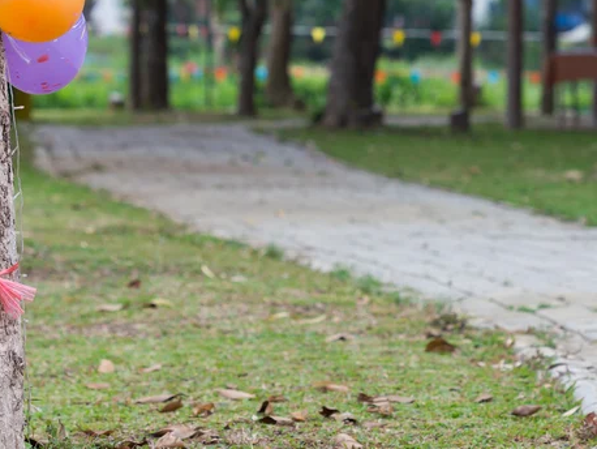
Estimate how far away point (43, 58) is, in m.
6.695
